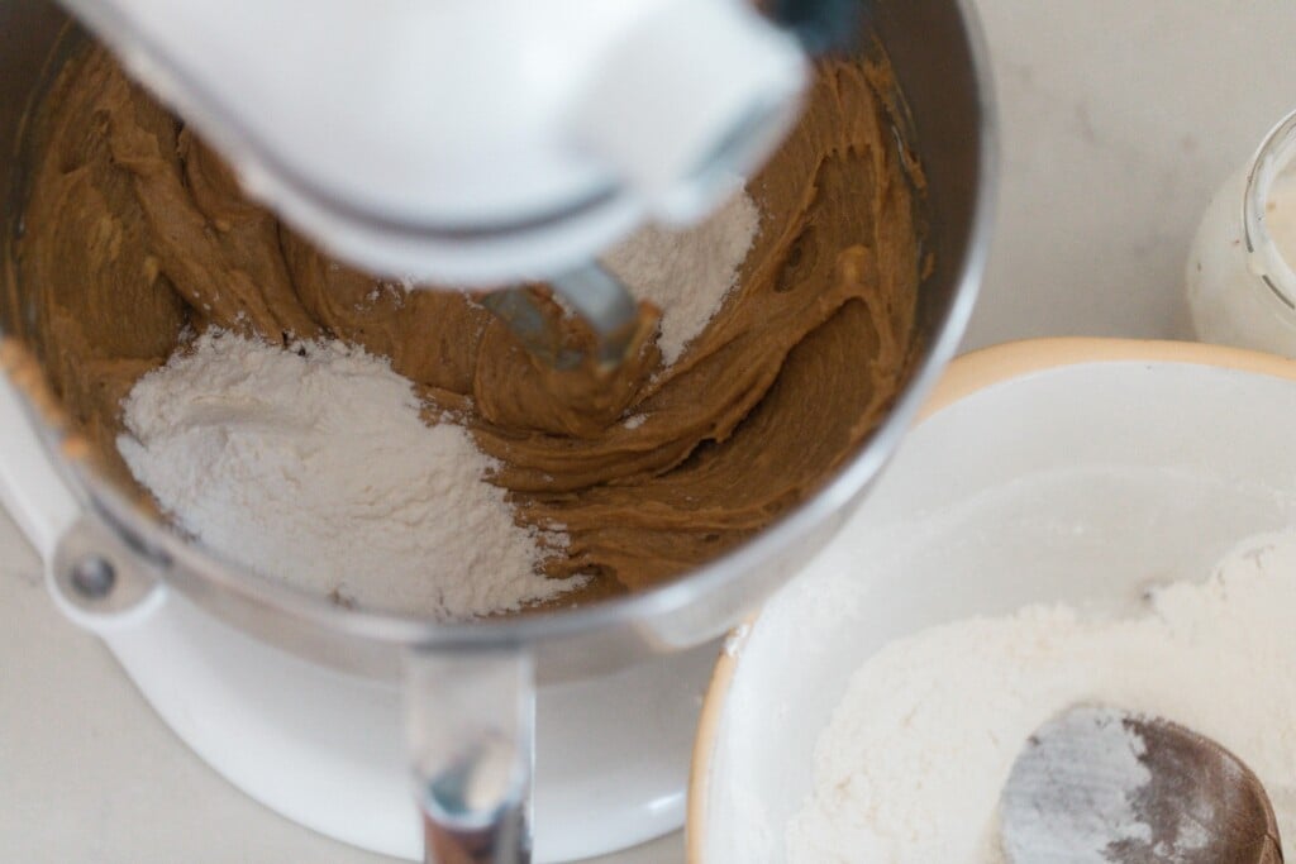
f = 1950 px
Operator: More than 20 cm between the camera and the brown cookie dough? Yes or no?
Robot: Yes.
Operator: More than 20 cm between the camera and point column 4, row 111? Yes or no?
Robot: Yes.
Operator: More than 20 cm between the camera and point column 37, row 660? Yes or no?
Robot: Yes.
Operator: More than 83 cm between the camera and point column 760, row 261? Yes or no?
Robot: No.
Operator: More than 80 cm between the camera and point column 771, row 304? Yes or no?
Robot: No.
